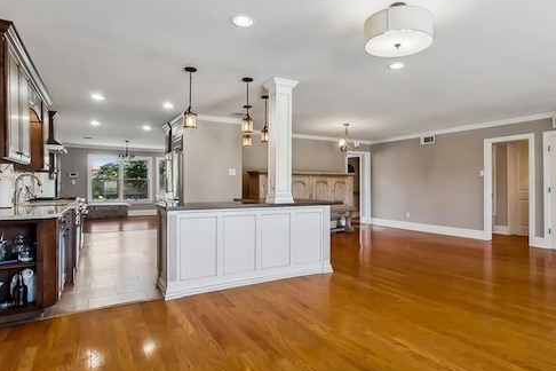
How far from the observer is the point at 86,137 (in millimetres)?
9988

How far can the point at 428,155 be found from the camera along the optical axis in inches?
307

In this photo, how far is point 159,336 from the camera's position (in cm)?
260

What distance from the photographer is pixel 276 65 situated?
3.72 meters

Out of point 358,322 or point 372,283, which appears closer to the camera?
point 358,322

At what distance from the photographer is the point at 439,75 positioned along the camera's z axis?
385cm

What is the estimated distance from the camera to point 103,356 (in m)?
2.31

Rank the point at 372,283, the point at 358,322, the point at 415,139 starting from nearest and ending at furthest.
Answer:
the point at 358,322 < the point at 372,283 < the point at 415,139

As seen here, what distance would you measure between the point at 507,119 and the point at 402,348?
19.0 feet

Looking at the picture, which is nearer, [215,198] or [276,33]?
[276,33]

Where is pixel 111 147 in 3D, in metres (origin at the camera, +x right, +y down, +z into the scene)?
(-5.39, -1.25, 11.73)

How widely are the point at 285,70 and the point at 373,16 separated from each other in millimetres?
1658

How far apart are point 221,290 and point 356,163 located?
24.9 ft

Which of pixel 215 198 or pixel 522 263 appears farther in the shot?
pixel 215 198

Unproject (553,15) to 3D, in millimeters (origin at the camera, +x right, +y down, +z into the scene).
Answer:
(2101, -1297, 2426)

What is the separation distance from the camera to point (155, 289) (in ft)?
12.4

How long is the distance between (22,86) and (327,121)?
15.7 feet

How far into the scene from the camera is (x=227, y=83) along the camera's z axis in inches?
174

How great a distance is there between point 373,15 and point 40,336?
334cm

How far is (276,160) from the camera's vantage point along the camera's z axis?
165 inches

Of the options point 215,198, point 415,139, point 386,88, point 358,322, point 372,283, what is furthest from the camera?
point 415,139

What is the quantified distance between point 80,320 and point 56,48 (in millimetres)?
2503

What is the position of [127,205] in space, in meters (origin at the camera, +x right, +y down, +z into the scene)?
(-4.84, 0.66, 11.60)
